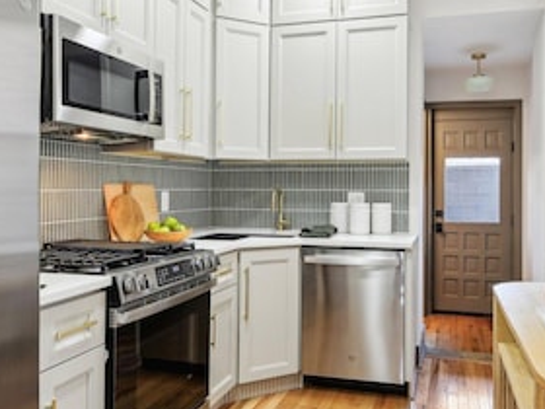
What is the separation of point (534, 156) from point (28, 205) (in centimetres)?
458

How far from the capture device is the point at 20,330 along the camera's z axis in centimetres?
137

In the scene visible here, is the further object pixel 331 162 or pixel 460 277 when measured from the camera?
pixel 460 277

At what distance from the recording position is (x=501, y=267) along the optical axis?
515cm

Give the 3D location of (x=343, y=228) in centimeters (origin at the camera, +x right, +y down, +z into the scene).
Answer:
(50, 16, 356)

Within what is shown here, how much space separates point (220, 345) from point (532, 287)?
1568mm

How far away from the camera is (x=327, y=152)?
344 cm

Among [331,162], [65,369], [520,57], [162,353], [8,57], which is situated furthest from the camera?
[520,57]

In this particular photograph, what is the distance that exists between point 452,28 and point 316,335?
2.41 m

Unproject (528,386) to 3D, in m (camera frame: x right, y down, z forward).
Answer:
(0.92, 0.64, 1.85)

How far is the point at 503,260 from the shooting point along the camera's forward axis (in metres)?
5.14

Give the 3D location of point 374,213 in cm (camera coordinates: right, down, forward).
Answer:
(69, 5, 347)

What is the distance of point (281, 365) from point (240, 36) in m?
2.08

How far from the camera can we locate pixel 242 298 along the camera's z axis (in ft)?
9.81

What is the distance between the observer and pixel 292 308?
3.17 m

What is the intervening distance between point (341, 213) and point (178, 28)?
1565mm

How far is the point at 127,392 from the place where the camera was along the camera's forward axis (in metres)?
1.94

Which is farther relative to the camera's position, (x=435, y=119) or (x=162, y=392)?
(x=435, y=119)

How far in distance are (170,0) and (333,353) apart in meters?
2.22

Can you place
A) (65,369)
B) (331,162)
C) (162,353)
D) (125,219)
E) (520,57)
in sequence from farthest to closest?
(520,57) > (331,162) > (125,219) > (162,353) > (65,369)

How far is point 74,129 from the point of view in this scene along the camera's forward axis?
7.31 ft

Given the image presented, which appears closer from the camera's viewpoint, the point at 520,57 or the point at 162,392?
the point at 162,392

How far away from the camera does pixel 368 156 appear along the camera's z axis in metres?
3.37
